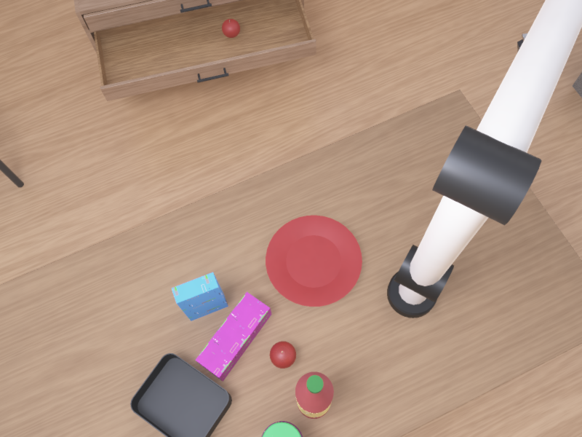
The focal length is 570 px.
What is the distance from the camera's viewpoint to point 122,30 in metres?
2.20

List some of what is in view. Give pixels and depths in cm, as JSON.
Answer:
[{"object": "bottle", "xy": [314, 395], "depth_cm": 105.5}, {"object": "box", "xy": [234, 336], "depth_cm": 130.0}, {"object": "plate", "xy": [313, 261], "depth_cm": 142.8}]

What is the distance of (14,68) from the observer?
2.53m

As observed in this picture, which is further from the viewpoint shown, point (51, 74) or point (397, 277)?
point (51, 74)

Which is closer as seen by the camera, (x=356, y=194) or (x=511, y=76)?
(x=511, y=76)

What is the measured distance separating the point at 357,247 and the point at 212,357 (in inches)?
17.39

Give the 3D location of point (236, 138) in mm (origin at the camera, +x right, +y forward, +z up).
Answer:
(-223, 2354, 330)

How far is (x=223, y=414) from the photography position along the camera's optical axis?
4.208 ft

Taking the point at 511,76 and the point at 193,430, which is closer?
the point at 511,76

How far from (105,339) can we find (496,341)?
92.6 cm

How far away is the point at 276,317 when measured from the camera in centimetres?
137.9

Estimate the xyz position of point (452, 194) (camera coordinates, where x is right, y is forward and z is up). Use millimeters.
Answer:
(196, 696, 29)

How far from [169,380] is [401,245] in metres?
0.65

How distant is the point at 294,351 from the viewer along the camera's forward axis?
4.277 ft

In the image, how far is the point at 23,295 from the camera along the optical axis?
1.42 m

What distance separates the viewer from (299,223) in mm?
1460

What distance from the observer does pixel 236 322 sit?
4.309ft

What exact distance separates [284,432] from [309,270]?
0.41 metres
